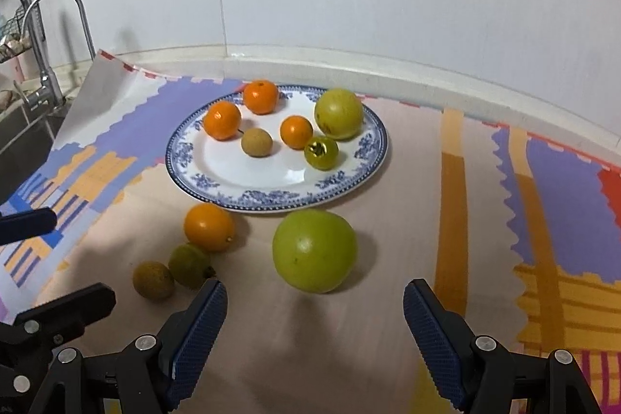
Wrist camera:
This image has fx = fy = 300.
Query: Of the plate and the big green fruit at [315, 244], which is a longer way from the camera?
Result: plate
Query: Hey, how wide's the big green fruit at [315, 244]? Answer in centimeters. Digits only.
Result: 4.7
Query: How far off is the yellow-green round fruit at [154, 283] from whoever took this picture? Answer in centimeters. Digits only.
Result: 15.8
